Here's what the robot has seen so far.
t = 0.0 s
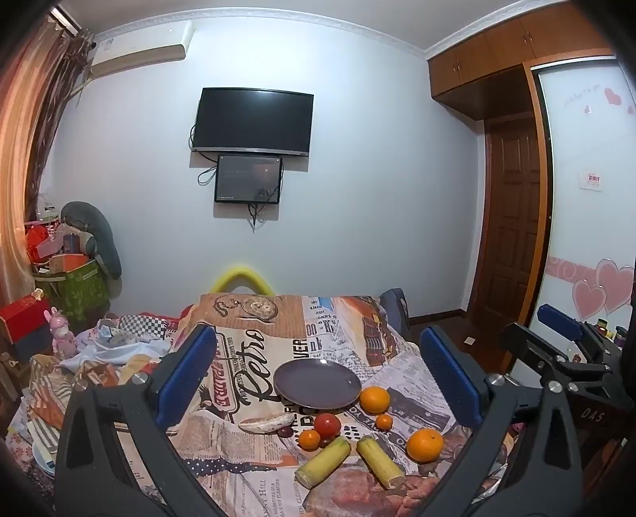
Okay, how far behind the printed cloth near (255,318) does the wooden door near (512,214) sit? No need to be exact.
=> About 0.9 meters
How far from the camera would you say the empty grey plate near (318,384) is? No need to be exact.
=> About 0.5 meters
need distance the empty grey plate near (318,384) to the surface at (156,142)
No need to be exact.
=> About 1.6 meters
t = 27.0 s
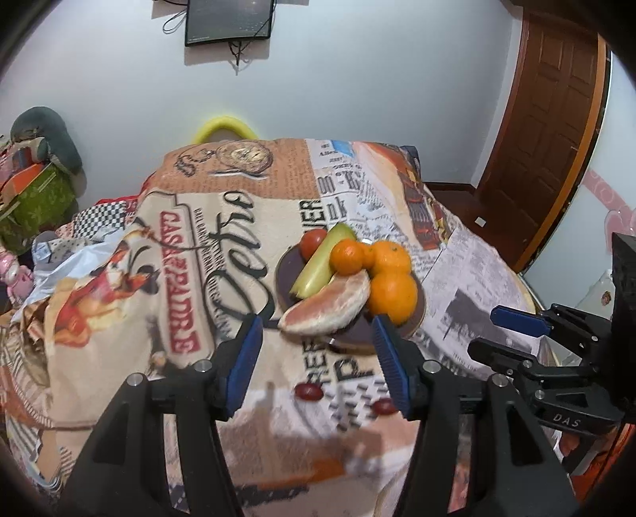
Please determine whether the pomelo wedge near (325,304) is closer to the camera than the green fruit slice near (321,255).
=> Yes
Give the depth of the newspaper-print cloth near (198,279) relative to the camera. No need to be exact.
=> About 0.3 meters
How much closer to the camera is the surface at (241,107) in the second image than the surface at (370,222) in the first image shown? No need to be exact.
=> 0.7 meters
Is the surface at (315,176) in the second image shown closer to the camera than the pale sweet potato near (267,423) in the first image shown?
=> No
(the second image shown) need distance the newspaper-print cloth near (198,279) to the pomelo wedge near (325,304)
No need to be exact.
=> About 0.2 meters
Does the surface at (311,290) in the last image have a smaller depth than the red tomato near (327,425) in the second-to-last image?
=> Yes
